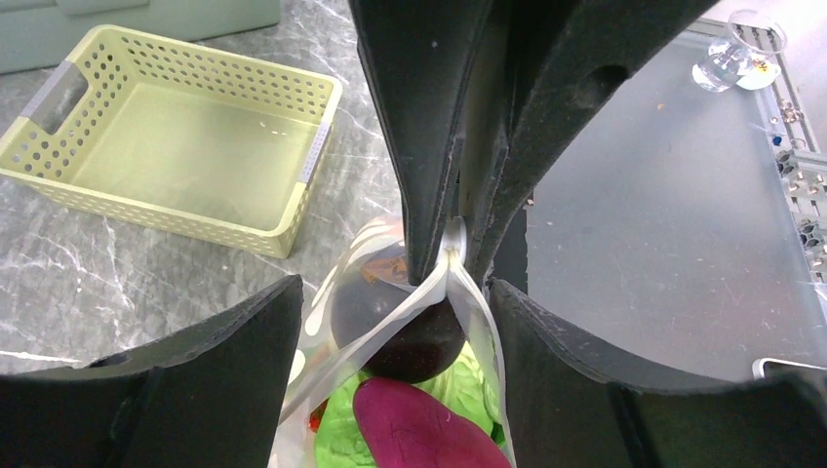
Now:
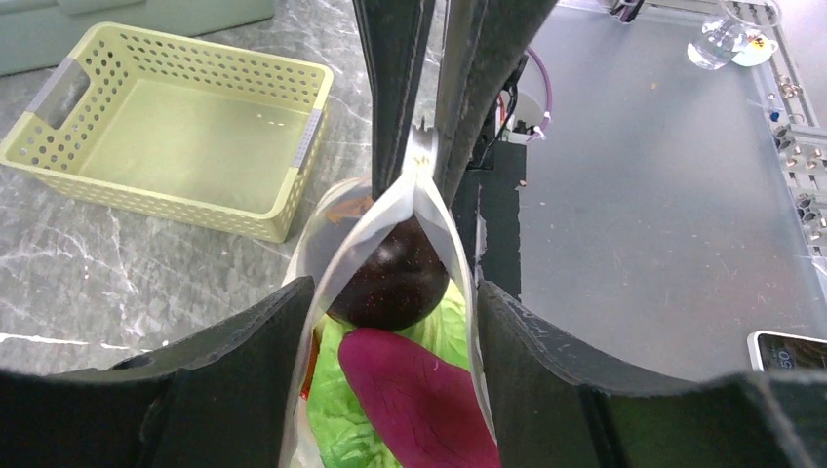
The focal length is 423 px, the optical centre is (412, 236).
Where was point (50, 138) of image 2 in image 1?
[44, 144]
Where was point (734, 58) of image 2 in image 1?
[739, 82]
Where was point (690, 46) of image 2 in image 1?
[696, 67]
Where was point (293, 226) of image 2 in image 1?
[296, 241]
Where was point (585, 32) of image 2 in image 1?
hidden
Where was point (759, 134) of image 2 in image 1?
[762, 158]
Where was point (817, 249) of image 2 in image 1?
[819, 275]
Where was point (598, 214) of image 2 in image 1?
[605, 236]
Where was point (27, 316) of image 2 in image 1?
[15, 331]
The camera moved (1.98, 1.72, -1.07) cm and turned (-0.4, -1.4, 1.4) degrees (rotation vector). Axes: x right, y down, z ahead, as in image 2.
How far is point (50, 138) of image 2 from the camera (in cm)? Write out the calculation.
Same point in image 1: (44, 144)
Lens distortion: small
With the camera's turn undone = (44, 144) rotated by (0.4, 1.4, -1.4) degrees = (59, 152)
Shift in y = 152 − 138 = 14 px
Pixels from centre = 152 − 236 = -84 px
Depth = (focal length × move down − pixels from centre × move ahead) / shift = (423 × 1.72 − (-84) × (-1.07)) / 14 = (727.56 − 89.88) / 14 = 637.68 / 14 = 45.5 cm
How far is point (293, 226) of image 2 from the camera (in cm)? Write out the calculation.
Same point in image 1: (296, 241)
Lens distortion: small
With the camera's turn undone = (296, 241) rotated by (0.4, 1.4, -1.4) degrees = (307, 241)
Shift in y = 241 − 226 = 15 px
Pixels from centre = 241 − 236 = 5 px
Depth = (focal length × move down − pixels from centre × move ahead) / shift = (423 × 1.72 − 5 × (-1.07)) / 15 = (727.56 − (-5.35)) / 15 = 732.91 / 15 = 48.9 cm
